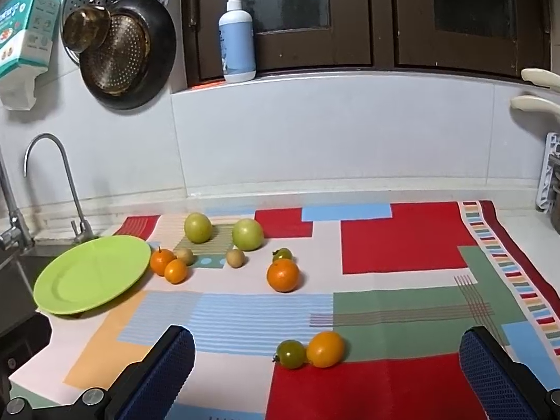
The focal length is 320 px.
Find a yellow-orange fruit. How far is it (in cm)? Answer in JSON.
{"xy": [324, 348], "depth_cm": 27.8}
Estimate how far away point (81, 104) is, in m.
0.496
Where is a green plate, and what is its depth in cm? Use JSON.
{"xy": [75, 290], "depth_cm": 38.1}
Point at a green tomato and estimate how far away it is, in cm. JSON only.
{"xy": [290, 352], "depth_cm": 27.9}
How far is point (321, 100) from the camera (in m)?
0.514
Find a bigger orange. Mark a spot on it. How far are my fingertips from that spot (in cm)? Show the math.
Where the fingertips would meet: at (329, 320), depth ≈ 12.9 cm
Bigger orange: at (283, 274), depth ≈ 38.0 cm
Ahead = object depth - fingertip depth = 38.0 - 12.9 = 25.1 cm
Right of the fingertips ≈ -5.2 cm
Down from the fingertips ≈ 1.5 cm
Distance = √(ahead² + right² + down²) = √(25.1² + (-5.2)² + 1.5²) = 25.7 cm
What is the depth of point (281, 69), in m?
0.550
